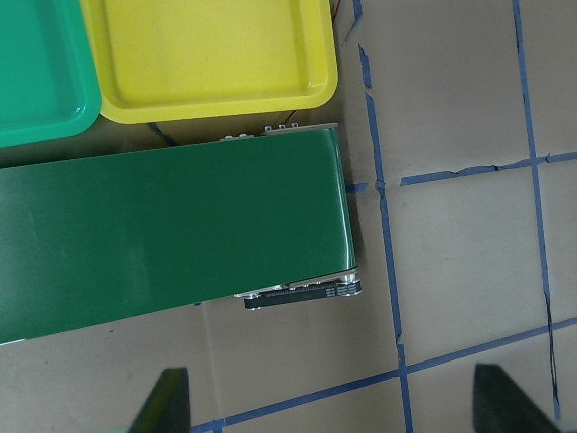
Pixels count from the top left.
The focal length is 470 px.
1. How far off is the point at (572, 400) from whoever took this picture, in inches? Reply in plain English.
It's 27.0 inches away.
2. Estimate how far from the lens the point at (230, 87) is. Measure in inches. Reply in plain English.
Maybe 20.3 inches.
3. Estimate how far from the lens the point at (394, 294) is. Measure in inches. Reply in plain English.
23.2 inches.
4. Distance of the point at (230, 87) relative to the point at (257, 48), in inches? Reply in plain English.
Approximately 2.1 inches.
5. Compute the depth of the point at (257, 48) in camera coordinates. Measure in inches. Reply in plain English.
Its depth is about 20.5 inches.
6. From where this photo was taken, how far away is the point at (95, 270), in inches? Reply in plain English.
Its depth is about 16.6 inches.
